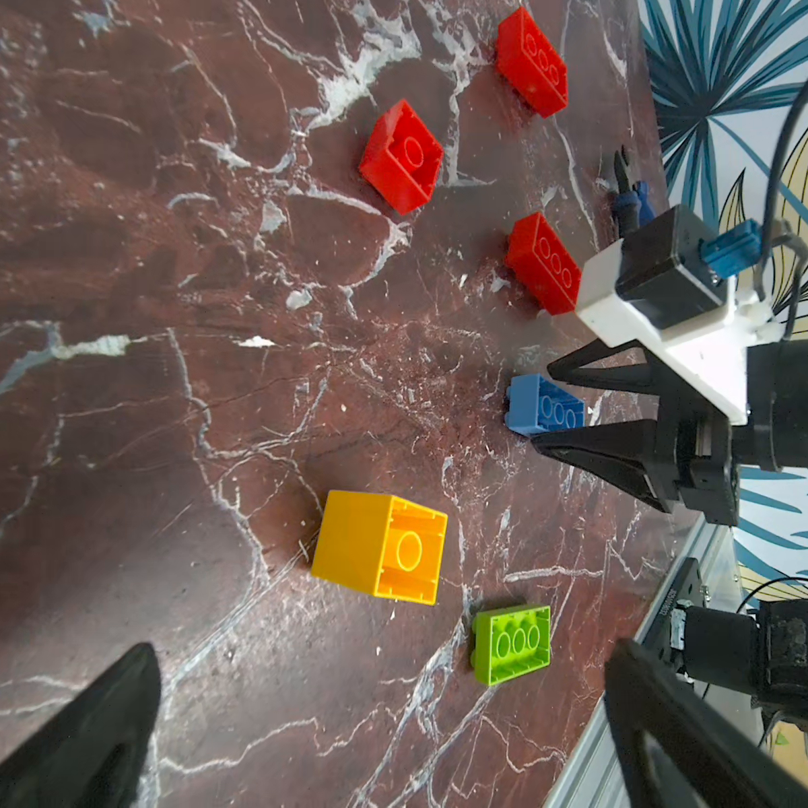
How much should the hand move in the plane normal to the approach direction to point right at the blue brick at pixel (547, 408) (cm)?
right by 10.5 cm, then down by 4.5 cm
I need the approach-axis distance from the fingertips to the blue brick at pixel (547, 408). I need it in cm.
19.2 cm
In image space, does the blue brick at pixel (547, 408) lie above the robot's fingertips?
yes
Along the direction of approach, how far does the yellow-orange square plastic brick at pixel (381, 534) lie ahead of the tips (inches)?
2.3 in
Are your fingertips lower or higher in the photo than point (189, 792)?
higher
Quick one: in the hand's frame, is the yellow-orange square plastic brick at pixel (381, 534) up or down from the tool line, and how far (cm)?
down by 2.2 cm
